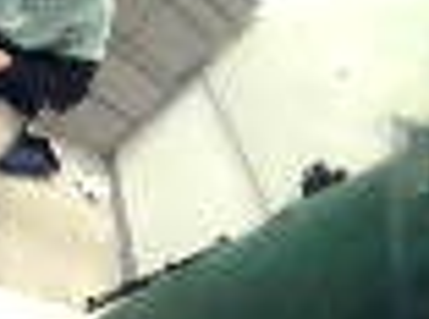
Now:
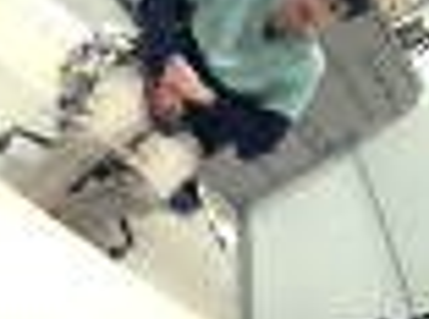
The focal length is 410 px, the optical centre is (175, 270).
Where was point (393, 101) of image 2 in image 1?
[229, 20]
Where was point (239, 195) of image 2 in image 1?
[104, 145]
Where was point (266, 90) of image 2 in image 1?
[60, 40]
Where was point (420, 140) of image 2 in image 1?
[262, 52]
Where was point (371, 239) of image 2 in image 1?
[227, 160]
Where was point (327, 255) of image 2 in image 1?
[190, 186]
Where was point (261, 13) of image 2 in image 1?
out of view
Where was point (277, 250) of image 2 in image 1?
[145, 191]
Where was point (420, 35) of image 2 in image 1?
out of view
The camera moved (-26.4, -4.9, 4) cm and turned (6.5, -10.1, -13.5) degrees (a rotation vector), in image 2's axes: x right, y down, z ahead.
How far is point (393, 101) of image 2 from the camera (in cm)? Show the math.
Same point in image 1: (229, 20)
Lens distortion: too large to triangulate
Depth ≈ 207.1 cm
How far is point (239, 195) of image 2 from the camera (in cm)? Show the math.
Same point in image 1: (104, 145)
Lens distortion: too large to triangulate
Depth ≈ 269.6 cm
